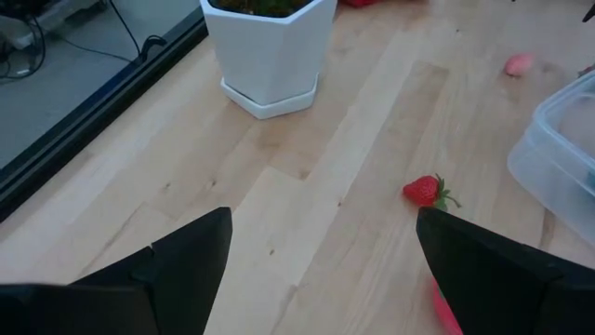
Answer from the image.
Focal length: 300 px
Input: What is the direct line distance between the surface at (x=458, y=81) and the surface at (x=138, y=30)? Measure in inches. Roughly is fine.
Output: 82 inches
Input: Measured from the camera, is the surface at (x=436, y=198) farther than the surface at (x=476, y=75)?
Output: no
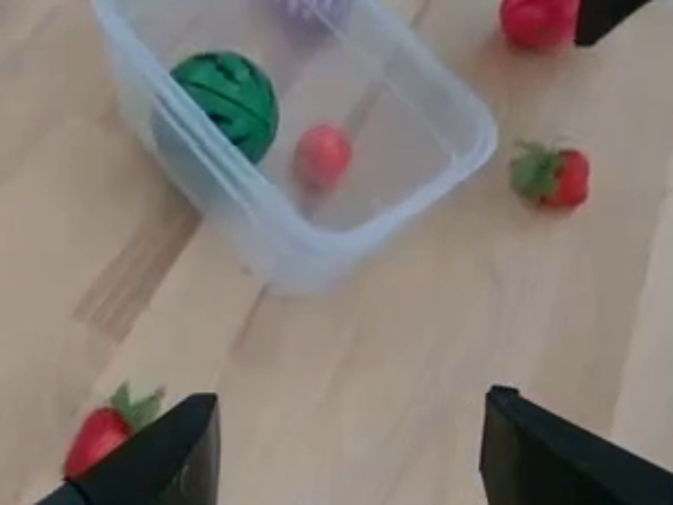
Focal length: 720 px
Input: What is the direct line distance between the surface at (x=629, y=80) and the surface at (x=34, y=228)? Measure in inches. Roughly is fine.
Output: 16 inches
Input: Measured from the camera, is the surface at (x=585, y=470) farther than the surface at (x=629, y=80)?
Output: no
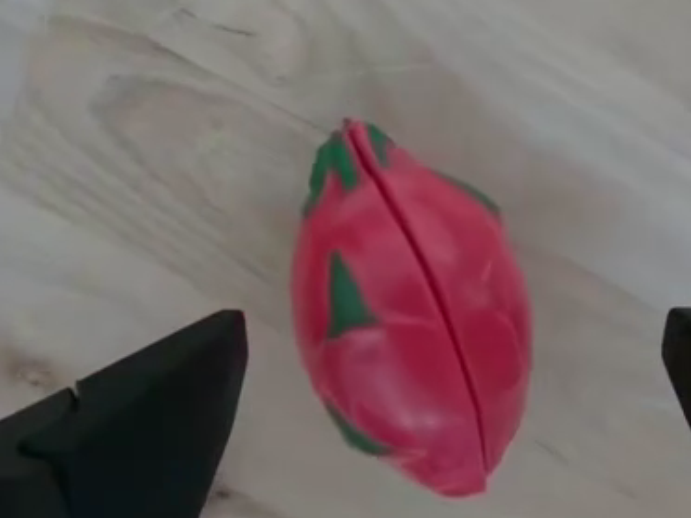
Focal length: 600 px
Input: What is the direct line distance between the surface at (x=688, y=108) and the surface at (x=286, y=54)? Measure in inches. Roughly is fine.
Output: 4 inches
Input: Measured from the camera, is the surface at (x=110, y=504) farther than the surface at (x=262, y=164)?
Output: no
